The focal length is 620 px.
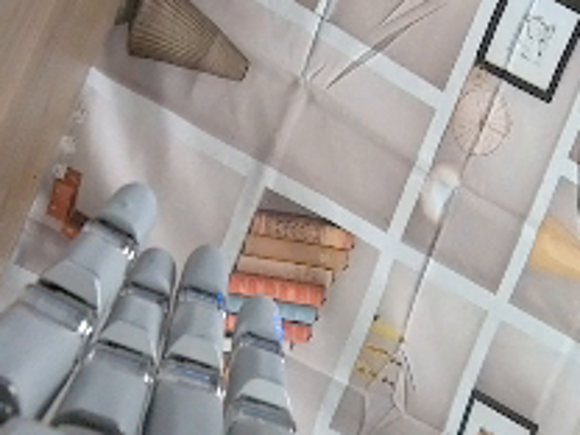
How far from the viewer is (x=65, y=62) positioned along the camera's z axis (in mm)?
514

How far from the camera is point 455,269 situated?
69.2cm

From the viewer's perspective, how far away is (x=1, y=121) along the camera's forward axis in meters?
0.42

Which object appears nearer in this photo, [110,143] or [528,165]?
[110,143]

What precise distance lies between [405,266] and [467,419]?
175 mm

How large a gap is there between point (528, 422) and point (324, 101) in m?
0.40

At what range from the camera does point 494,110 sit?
2.342 feet

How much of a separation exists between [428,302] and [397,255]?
2.34 inches

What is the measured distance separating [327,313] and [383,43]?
0.27 meters

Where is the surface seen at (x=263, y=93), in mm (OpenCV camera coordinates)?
(-29, -113, 655)

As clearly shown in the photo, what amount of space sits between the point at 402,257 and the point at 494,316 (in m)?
0.12

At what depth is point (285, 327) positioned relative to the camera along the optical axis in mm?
639

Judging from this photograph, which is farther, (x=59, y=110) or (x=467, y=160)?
(x=467, y=160)

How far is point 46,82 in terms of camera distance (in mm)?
484

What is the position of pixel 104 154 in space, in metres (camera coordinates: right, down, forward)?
(-0.184, -0.055, 0.611)

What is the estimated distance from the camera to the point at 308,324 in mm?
648

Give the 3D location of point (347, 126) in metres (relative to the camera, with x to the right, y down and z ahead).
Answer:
(0.057, -0.084, 0.673)

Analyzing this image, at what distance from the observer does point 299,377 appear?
0.64 m

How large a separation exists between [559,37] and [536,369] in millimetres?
338

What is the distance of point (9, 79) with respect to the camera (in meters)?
0.40
